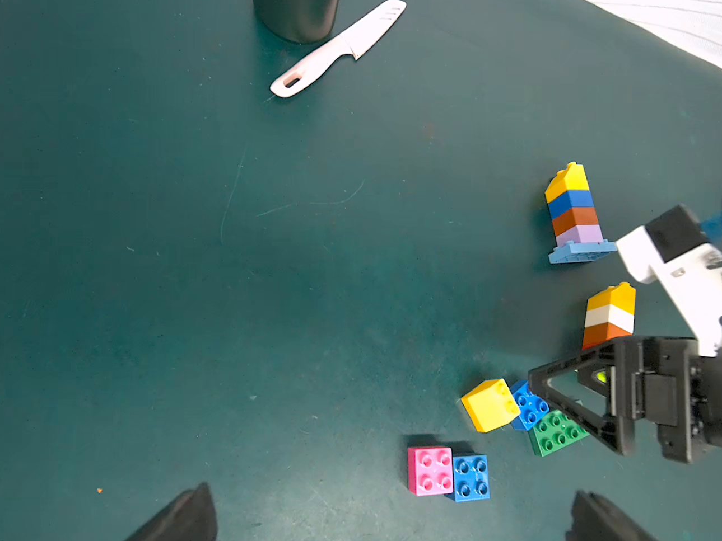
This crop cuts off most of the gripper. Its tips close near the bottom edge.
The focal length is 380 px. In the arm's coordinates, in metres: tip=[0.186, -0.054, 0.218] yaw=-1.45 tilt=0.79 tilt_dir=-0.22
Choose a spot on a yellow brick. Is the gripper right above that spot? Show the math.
Yellow brick: at (490, 405)
Going straight down, the gripper lands at: (307, 448)
Error right in the picture ≈ 0.147 m
Error up in the picture ≈ 0.030 m
Picture right, in the arm's axes = (cos(yaw), sin(yaw)) = (cos(-1.45), sin(-1.45)) = (0.121, -0.993)
Picture up, in the arm's axes = (-sin(yaw), cos(yaw)) = (0.993, 0.121)
Move = error right × picture right + error up × picture up = 0.147 × (0.121, -0.993) + 0.030 × (0.993, 0.121) = (0.048, -0.142) m
Target = tip + move = (0.186, -0.054) + (0.048, -0.142) = (0.234, -0.196) m
Distance to move = √(0.048² + (-0.142)²) = 0.150 m
Lined up (within 0.02 m)? 0.150 ≥ 0.02, so no
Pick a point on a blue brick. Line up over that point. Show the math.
Blue brick: at (471, 465)
Going straight down, the gripper lands at: (307, 448)
Error right in the picture ≈ 0.132 m
Error up in the picture ≈ -0.016 m
Picture right, in the arm's axes = (cos(yaw), sin(yaw)) = (cos(-1.45), sin(-1.45)) = (0.121, -0.993)
Picture up, in the arm's axes = (-sin(yaw), cos(yaw)) = (0.993, 0.121)
Move = error right × picture right + error up × picture up = 0.132 × (0.121, -0.993) + (-0.016) × (0.993, 0.121) = (0.000, -0.133) m
Target = tip + move = (0.186, -0.054) + (0.000, -0.133) = (0.186, -0.187) m
Distance to move = √(0.000² + (-0.133)²) = 0.133 m
Lined up already (within 0.02 m)? 0.133 ≥ 0.02, so no
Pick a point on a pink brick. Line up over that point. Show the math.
Pink brick: at (430, 459)
Going straight down, the gripper lands at: (307, 448)
Error right in the picture ≈ 0.094 m
Error up in the picture ≈ -0.009 m
Picture right, in the arm's axes = (cos(yaw), sin(yaw)) = (cos(-1.45), sin(-1.45)) = (0.121, -0.993)
Picture up, in the arm's axes = (-sin(yaw), cos(yaw)) = (0.993, 0.121)
Move = error right × picture right + error up × picture up = 0.094 × (0.121, -0.993) + (-0.009) × (0.993, 0.121) = (0.002, -0.094) m
Target = tip + move = (0.186, -0.054) + (0.002, -0.094) = (0.188, -0.148) m
Distance to move = √(0.002² + (-0.094)²) = 0.094 m
Lined up already (within 0.02 m)? 0.094 ≥ 0.02, so no
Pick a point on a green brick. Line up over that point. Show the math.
Green brick: at (557, 431)
Going straight down, the gripper lands at: (307, 448)
Error right in the picture ≈ 0.219 m
Error up in the picture ≈ 0.008 m
Picture right, in the arm's axes = (cos(yaw), sin(yaw)) = (cos(-1.45), sin(-1.45)) = (0.121, -0.993)
Picture up, in the arm's axes = (-sin(yaw), cos(yaw)) = (0.993, 0.121)
Move = error right × picture right + error up × picture up = 0.219 × (0.121, -0.993) + 0.008 × (0.993, 0.121) = (0.034, -0.216) m
Target = tip + move = (0.186, -0.054) + (0.034, -0.216) = (0.220, -0.270) m
Distance to move = √(0.034² + (-0.216)²) = 0.219 m
Lined up already (within 0.02 m)? 0.219 ≥ 0.02, so no
